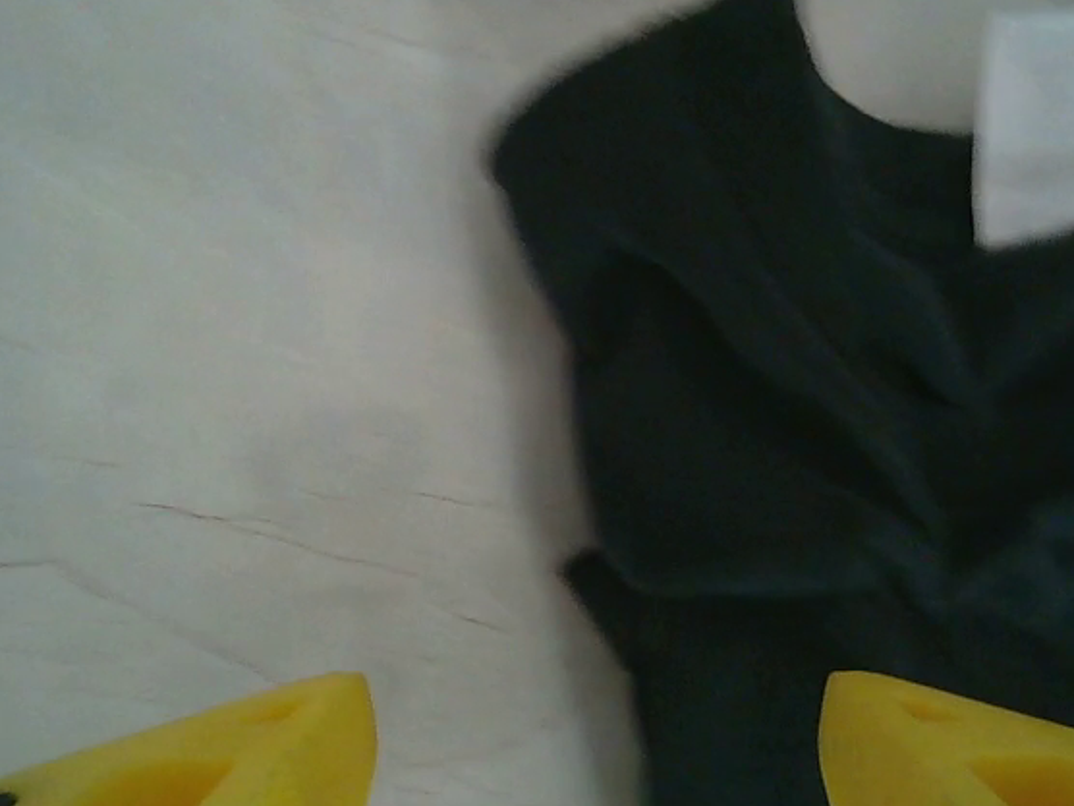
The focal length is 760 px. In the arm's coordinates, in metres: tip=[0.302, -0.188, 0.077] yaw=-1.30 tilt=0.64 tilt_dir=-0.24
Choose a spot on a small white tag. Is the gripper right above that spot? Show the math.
Small white tag: at (1051, 99)
Where the gripper would land: (492, 632)
Error right in the image: about 0.116 m
Error up in the image: about 0.113 m
Image right, in the arm's axes = (cos(yaw), sin(yaw)) = (cos(-1.30), sin(-1.30)) = (0.267, -0.964)
Image up, in the arm's axes = (-sin(yaw), cos(yaw)) = (0.964, 0.267)
Move = error right * image right + error up * image up = 0.116 * (0.267, -0.964) + 0.113 * (0.964, 0.267) = (0.140, -0.082) m
Goal = tip + move = (0.302, -0.188) + (0.140, -0.082) = (0.442, -0.270) m
Length of the move = sqrt(0.140^2 + (-0.082)^2) = 0.162 m
Lined up (within 0.02 m)? 0.162 >= 0.02, so no
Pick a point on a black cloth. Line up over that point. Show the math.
Black cloth: at (904, 366)
Where the gripper would land: (492, 632)
Error right in the image: about 0.082 m
Error up in the image: about 0.053 m
Image right, in the arm's axes = (cos(yaw), sin(yaw)) = (cos(-1.30), sin(-1.30)) = (0.267, -0.964)
Image up, in the arm's axes = (-sin(yaw), cos(yaw)) = (0.964, 0.267)
Move = error right * image right + error up * image up = 0.082 * (0.267, -0.964) + 0.053 * (0.964, 0.267) = (0.073, -0.065) m
Goal = tip + move = (0.302, -0.188) + (0.073, -0.065) = (0.375, -0.253) m
Length of the move = sqrt(0.073^2 + (-0.065)^2) = 0.098 m
Lined up before moving (within 0.02 m)? 0.098 >= 0.02, so no
